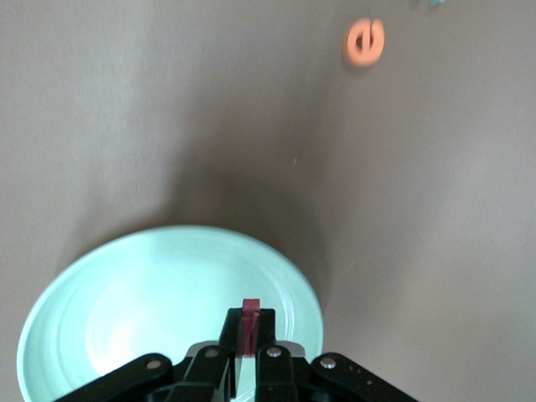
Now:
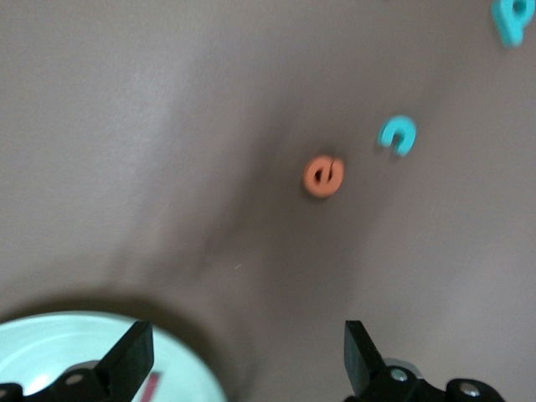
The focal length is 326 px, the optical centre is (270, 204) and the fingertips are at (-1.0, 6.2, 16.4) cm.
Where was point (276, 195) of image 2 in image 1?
[321, 75]
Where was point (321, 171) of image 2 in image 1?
[362, 36]
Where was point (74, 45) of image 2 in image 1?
out of view
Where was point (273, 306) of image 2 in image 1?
[339, 194]
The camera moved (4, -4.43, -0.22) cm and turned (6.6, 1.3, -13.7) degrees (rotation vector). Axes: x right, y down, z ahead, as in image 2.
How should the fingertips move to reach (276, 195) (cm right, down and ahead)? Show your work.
Match in image 1: (321, 75)
Lens distortion: small
Corrected for the turn = (321, 75) rotated by (-6.6, -1.3, 13.7) degrees = (335, 131)
Parallax in y = 131 - 195 = -64 px
Pixels from centre = 131 - 204 = -73 px
Depth = (focal length * move down - pixels from centre * move ahead) / parallax = (326 * (-4.43) - (-73) * (-0.22)) / (-64) = (-1444.18 - 16.06) / (-64) = -1460.24 / (-64) = 22.8 cm
Right of the camera = (x - centre x) * depth / focal length = (276 - 270) * 22.8 / 326 = 0.4 cm
Down from the camera = (y - centre y) * depth / focal length = (195 - 204) * 22.8 / 326 = -0.6 cm
Offset = (right, down, depth) - fingertips = (0.4, -0.6, 22.8) - (-1.0, 6.2, 16.4) = (1.4, -6.8, 6.4) cm
Would the fingertips close on that exact spot? no
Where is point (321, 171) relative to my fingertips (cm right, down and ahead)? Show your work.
Match in image 1: (362, 36)
Lens distortion: small
Corrected for the turn = (362, 36) rotated by (-6.6, -1.3, 13.7) degrees = (381, 105)
Parallax in y = 105 - 171 = -66 px
Pixels from centre = 105 - 204 = -99 px
Depth = (focal length * move down - pixels from centre * move ahead) / parallax = (326 * (-4.43) - (-99) * (-0.22)) / (-66) = (-1444.18 - 21.78) / (-66) = -1465.96 / (-66) = 22.2 cm
Right of the camera = (x - centre x) * depth / focal length = (321 - 270) * 22.2 / 326 = 3.5 cm
Down from the camera = (y - centre y) * depth / focal length = (171 - 204) * 22.2 / 326 = -2.2 cm
Offset = (right, down, depth) - fingertips = (3.5, -2.2, 22.2) - (-1.0, 6.2, 16.4) = (4.5, -8.4, 5.8) cm
Would the fingertips close on that exact spot? no
